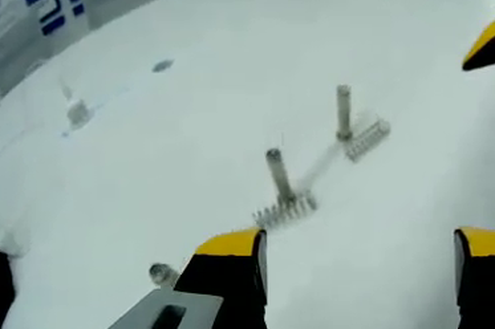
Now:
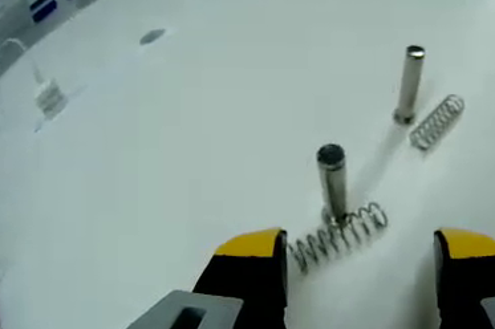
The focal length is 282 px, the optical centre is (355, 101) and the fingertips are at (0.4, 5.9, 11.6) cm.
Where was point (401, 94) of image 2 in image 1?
[339, 119]
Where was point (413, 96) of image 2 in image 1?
[347, 120]
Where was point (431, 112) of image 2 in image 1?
[364, 131]
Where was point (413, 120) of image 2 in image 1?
[350, 137]
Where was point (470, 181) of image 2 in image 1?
[385, 184]
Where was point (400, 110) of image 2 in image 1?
[340, 130]
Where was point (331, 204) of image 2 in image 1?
[280, 193]
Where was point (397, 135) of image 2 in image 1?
[336, 149]
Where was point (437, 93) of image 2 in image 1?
[372, 117]
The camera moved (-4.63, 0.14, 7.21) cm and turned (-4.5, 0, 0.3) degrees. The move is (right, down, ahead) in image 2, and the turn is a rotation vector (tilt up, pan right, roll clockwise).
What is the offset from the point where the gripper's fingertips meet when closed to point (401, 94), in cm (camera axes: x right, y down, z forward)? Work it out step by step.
In image 1: (339, 119)
Lens distortion: small
With the camera's turn undone = (339, 119) rotated by (4.5, 0, -0.3) degrees = (339, 97)
Parallax in x = 339 - 401 = -62 px
Pixels from centre = 339 - 355 = -16 px
Depth = (focal length × move right - pixels from centre × move ahead) / parallax = (282 × (-4.63) - (-16) × 7.21) / (-62) = (-1305.66 - (-115.36)) / (-62) = -1190.3 / (-62) = 19.2 cm
Right of the camera = (x - centre x) × depth / focal length = (401 - 355) × 19.2 / 282 = 3.1 cm
Down from the camera = (y - centre y) × depth / focal length = (94 - 101) × 19.2 / 282 = -0.5 cm
Offset = (right, down, depth) - fingertips = (3.1, -0.5, 19.2) - (0.4, 5.9, 11.6) = (2.7, -6.4, 7.6) cm
Between the fingers? no
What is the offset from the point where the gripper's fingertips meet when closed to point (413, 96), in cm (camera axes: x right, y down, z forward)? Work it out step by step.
In image 1: (347, 120)
Lens distortion: small
With the camera's turn undone = (347, 120) rotated by (4.5, 0, -0.3) degrees = (347, 98)
Parallax in x = 347 - 413 = -66 px
Pixels from centre = 347 - 355 = -8 px
Depth = (focal length × move right - pixels from centre × move ahead) / parallax = (282 × (-4.63) - (-8) × 7.21) / (-66) = (-1305.66 - (-57.68)) / (-66) = -1247.98 / (-66) = 18.9 cm
Right of the camera = (x - centre x) × depth / focal length = (413 - 355) × 18.9 / 282 = 3.9 cm
Down from the camera = (y - centre y) × depth / focal length = (96 - 101) × 18.9 / 282 = -0.3 cm
Offset = (right, down, depth) - fingertips = (3.9, -0.3, 18.9) - (0.4, 5.9, 11.6) = (3.5, -6.2, 7.3) cm
Between the fingers? no
